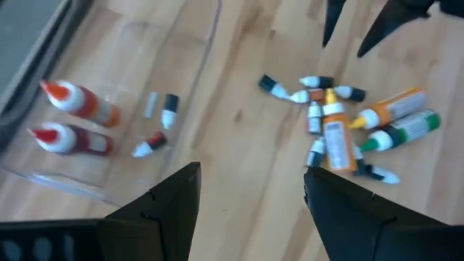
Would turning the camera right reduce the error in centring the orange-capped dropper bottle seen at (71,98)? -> no
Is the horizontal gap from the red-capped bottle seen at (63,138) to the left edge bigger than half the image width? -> no
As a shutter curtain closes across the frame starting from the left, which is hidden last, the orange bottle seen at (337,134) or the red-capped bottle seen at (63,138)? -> the orange bottle
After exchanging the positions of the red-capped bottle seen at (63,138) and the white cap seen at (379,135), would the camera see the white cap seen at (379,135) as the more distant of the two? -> no
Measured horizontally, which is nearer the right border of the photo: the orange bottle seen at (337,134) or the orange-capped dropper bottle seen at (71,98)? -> the orange bottle
